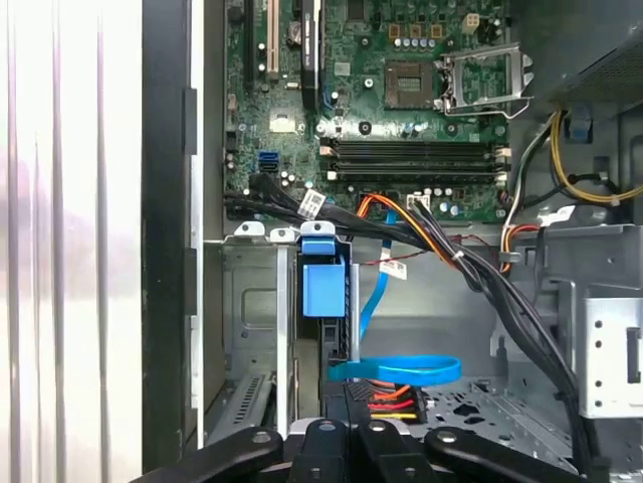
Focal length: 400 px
(1) Answer this for the image: the spot at pixel x=381, y=72 closer to the camera than the spot at pixel x=183, y=141?
Solution: No
(2) I'd like the distance from the camera to the spot at pixel x=146, y=275. Roughly is fine.
Solution: Approximately 18 cm
(3) Checking: how far is the spot at pixel x=317, y=452 from the spot at pixel x=308, y=338? Roughly is fine.
Solution: Approximately 10 cm
(4) As seen in the photo, which lies farther from the camera: the spot at pixel x=317, y=452 or the spot at pixel x=512, y=68?
Solution: The spot at pixel x=512, y=68
(5) The spot at pixel x=308, y=338 closer than 8.4 cm to the lens?
Solution: No
